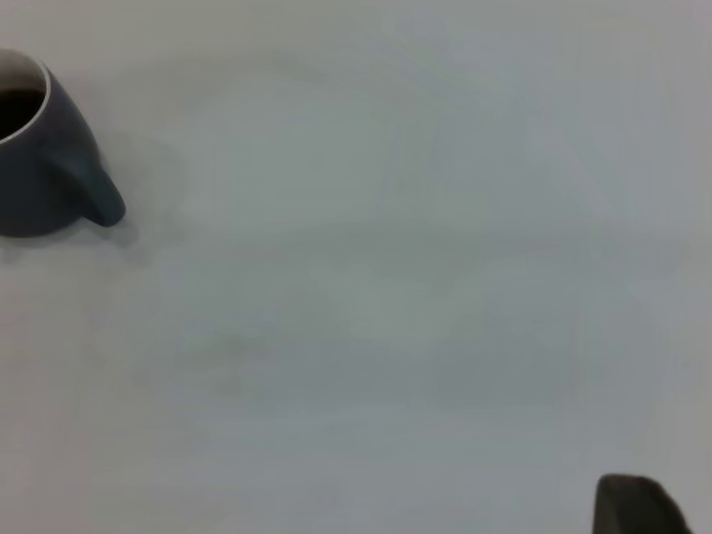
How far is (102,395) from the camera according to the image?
515mm

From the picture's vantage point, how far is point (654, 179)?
589 mm

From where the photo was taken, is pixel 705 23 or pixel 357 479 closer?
pixel 357 479

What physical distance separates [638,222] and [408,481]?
229 mm

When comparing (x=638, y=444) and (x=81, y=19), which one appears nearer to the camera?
(x=638, y=444)

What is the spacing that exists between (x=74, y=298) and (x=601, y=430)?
1.068 ft

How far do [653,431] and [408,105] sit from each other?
0.905 feet

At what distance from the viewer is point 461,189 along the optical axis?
58.7cm

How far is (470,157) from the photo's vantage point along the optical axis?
600mm

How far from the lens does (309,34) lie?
66.1 centimetres

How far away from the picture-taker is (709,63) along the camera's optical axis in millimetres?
640

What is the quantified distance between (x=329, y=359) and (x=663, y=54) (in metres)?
0.34

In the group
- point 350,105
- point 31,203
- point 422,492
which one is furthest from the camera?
point 350,105

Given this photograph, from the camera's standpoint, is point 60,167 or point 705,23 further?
point 705,23

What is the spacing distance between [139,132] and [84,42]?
0.322 ft

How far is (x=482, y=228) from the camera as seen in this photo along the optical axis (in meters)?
0.57

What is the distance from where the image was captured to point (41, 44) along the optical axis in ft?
2.16

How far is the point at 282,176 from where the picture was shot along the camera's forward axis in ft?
1.95

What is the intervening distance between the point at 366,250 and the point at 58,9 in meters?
0.31

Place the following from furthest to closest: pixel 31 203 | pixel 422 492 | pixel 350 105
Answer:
pixel 350 105 > pixel 31 203 > pixel 422 492

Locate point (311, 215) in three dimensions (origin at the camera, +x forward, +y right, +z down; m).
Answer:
(0.579, -0.029, -0.034)

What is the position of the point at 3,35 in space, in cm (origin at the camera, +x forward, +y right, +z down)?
(66.4, -25.9, -17.0)

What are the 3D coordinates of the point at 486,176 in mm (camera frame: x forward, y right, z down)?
(592, 87, -61)
